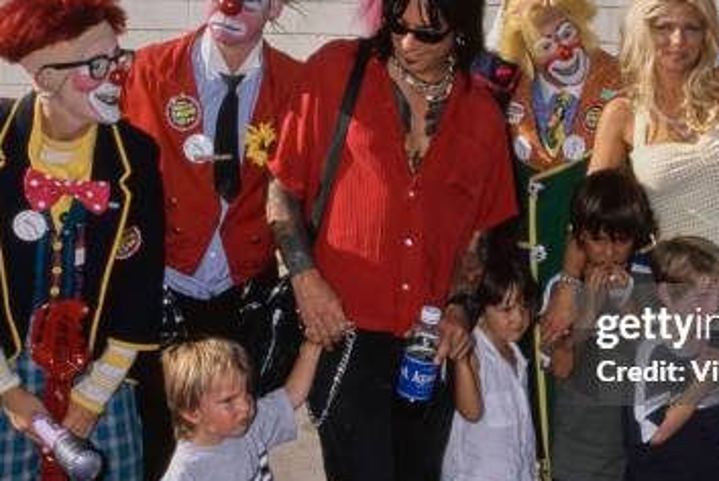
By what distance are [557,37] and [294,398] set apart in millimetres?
1299

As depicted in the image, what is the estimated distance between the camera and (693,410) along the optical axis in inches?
119

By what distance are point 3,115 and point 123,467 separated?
87cm

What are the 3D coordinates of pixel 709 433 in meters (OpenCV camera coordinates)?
(0.89, 0.49, 3.03)

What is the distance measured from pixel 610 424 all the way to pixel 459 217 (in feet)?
2.17

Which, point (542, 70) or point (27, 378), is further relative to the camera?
point (542, 70)

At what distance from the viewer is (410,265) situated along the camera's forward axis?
114 inches

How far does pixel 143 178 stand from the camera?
2889mm

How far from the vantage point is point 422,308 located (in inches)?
114

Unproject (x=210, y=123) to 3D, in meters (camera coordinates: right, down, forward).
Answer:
(-0.38, -0.30, 3.16)

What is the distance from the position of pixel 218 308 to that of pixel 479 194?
0.74m

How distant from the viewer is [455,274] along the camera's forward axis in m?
3.01

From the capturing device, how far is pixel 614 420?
3.07 meters

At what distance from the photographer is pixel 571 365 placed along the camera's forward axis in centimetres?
312

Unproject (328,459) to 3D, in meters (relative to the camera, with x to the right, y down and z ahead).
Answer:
(-0.07, 0.53, 2.97)

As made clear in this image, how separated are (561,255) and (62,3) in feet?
4.91

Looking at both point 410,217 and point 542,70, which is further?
point 542,70

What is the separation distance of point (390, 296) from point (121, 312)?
2.06 feet

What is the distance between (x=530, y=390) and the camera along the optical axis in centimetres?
350

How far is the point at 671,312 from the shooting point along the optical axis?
3.06 metres
